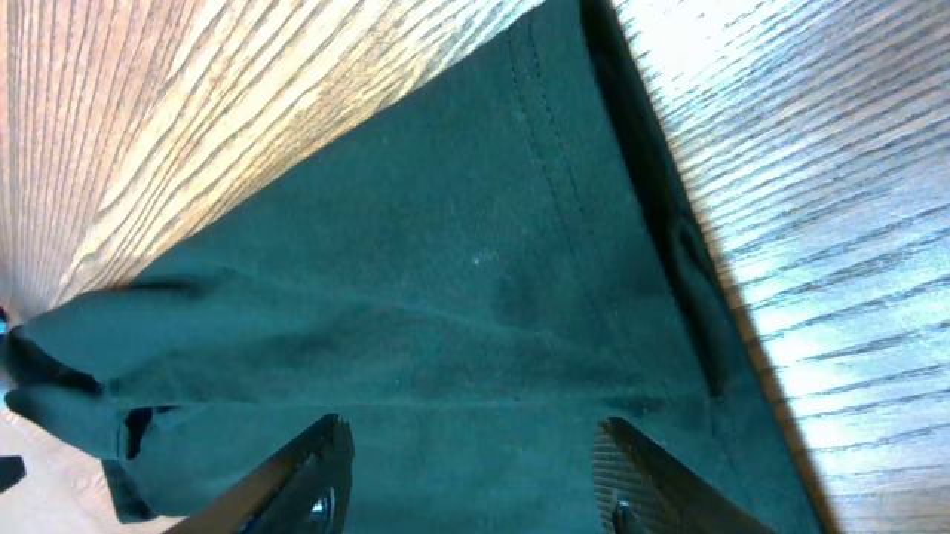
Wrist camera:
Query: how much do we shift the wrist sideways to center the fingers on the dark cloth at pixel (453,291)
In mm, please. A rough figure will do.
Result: Left by 6 mm.
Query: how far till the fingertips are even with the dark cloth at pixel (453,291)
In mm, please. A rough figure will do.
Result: 75 mm.
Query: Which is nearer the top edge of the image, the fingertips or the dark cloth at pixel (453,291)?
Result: The dark cloth at pixel (453,291).
